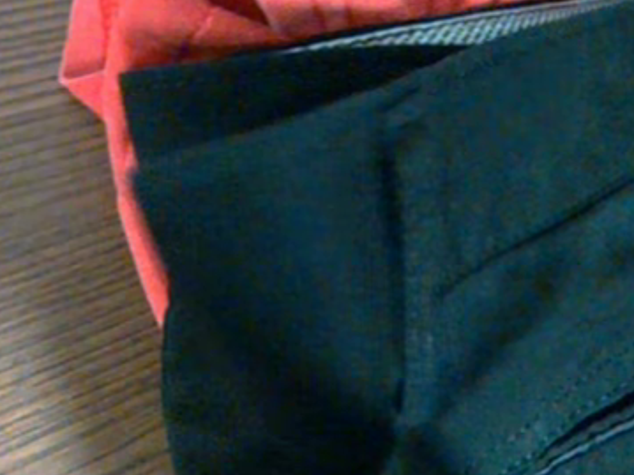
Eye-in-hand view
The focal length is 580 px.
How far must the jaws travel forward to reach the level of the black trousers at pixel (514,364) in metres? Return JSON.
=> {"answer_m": 0.034}
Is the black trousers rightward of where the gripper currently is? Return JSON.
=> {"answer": true}
